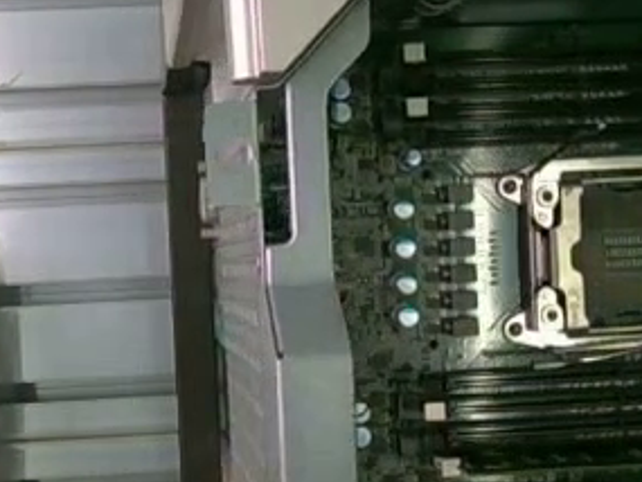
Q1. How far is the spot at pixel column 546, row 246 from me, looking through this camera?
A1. 364mm.

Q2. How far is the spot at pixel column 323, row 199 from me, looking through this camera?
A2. 215mm.

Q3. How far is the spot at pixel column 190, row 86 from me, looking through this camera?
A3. 331mm.

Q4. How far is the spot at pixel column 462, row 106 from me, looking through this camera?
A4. 359mm.

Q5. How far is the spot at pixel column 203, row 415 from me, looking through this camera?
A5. 342mm.

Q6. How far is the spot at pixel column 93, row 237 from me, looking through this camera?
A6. 353mm.

